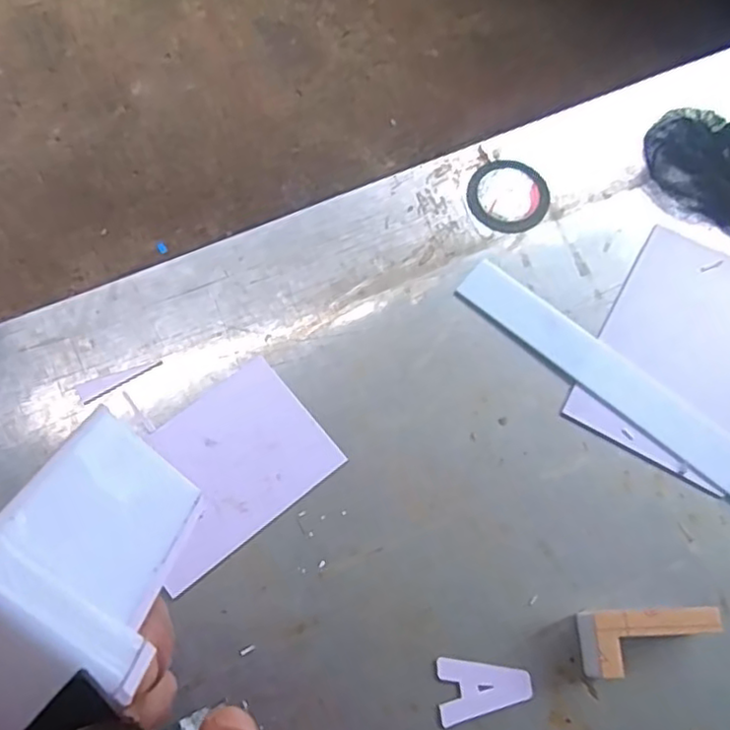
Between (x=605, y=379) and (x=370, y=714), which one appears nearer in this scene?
(x=370, y=714)

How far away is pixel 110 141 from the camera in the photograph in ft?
5.75

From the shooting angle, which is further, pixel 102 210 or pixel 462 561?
pixel 102 210

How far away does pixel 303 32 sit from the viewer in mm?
1935

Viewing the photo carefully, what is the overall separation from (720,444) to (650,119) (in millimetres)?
390

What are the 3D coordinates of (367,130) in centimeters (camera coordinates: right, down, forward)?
(0.2, -61.0, 187.4)

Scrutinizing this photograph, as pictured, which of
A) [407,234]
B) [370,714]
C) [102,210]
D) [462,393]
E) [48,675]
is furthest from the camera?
[102,210]

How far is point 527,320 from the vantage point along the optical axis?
722mm

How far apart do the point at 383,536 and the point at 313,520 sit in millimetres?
69

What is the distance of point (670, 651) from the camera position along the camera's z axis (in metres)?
0.60

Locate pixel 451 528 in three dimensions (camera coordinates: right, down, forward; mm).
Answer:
(83, 159, 629)

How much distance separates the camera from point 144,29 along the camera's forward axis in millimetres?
1911

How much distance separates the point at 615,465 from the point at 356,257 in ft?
1.12

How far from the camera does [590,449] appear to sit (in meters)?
0.67

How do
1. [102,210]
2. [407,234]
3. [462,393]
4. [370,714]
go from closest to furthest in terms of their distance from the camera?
[370,714] < [462,393] < [407,234] < [102,210]

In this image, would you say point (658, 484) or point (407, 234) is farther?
point (407, 234)

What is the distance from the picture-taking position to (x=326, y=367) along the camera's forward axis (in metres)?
0.68

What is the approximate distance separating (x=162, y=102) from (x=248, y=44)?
0.30m

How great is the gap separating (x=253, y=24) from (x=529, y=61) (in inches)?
29.66

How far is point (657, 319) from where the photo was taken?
2.399 feet

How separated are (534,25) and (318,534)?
5.853ft

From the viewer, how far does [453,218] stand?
76.6 cm

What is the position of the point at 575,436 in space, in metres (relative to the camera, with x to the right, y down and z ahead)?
(0.209, 0.075, 0.674)
